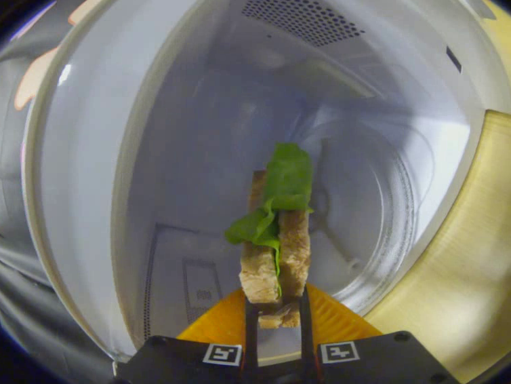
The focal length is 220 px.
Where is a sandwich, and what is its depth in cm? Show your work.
Position in the image: (272, 231)
Edges: (225, 234), (308, 236)
Apparent size = √((308 − 225)² + (236 − 234)²) = 83 px
True size ≈ 4.3 cm
Distance = focal length × true size ÷ apparent size = 220 × 4.3 ÷ 83 = 11.4 cm
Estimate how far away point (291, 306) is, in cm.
11.1
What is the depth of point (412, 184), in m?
0.145
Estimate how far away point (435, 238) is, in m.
0.154
